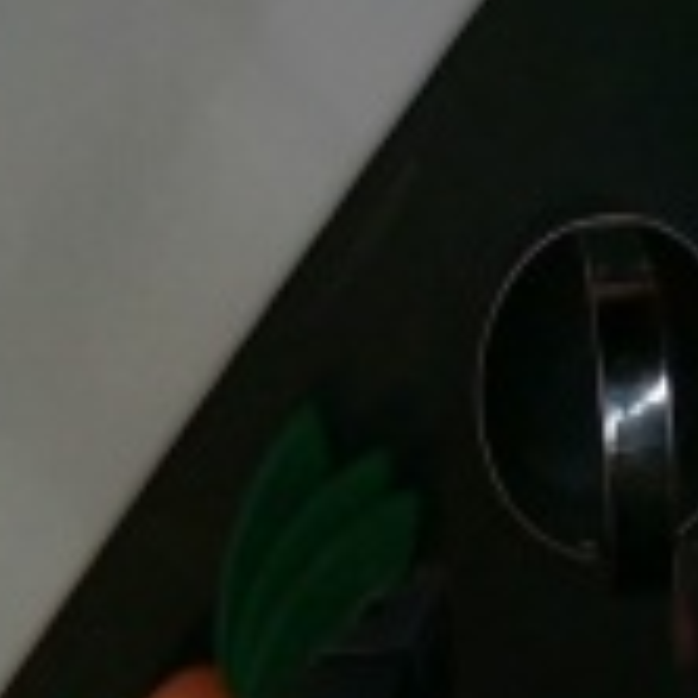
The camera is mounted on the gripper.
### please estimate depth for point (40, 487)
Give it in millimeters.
243 millimetres.

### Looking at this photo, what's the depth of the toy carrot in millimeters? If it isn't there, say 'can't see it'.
237 millimetres.

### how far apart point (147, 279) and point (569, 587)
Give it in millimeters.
110 millimetres.

